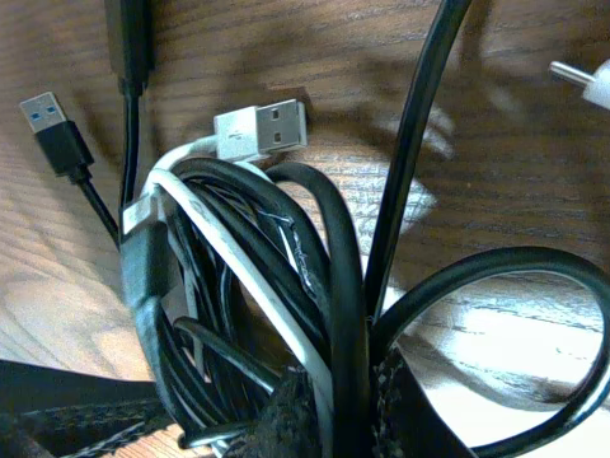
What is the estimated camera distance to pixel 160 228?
12.1 centimetres

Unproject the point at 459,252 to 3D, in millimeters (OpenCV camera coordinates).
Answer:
(37, 6, 96)

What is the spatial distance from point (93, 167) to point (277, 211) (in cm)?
11.8

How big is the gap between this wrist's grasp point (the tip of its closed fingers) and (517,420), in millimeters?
51

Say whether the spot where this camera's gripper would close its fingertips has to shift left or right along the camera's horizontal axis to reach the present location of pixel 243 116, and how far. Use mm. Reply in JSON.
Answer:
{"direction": "left", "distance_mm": 23}

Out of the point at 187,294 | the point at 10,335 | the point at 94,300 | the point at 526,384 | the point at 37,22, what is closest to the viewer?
the point at 526,384

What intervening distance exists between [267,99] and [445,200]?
2.15 inches

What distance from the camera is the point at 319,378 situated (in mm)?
74

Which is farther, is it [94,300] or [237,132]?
[94,300]

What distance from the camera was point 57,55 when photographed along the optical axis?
162 mm

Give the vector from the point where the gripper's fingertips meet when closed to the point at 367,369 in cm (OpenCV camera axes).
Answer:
(0.4, -1.0, -2.3)

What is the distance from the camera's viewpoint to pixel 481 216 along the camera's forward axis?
0.294 feet

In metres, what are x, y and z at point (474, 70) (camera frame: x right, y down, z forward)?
(0.034, -0.032, 0.080)

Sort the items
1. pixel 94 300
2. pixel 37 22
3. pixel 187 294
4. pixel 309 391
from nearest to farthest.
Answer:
pixel 309 391 < pixel 187 294 < pixel 37 22 < pixel 94 300

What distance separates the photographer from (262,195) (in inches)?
3.77

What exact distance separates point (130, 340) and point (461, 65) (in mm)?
200

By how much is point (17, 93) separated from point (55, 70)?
0.04m

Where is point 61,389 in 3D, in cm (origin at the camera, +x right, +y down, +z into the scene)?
(-7.6, 5.1, 13.5)

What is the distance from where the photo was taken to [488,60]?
3.07 inches

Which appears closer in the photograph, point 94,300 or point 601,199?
point 601,199

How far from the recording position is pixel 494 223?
88 mm

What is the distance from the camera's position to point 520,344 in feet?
0.31

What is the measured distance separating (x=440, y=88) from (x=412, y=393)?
61mm

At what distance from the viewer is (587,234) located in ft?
0.26

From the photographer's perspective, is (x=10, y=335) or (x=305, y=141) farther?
(x=10, y=335)

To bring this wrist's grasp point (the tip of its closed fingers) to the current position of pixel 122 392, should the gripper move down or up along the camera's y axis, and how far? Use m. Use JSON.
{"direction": "down", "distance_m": 0.020}

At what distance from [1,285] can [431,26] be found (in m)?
0.33
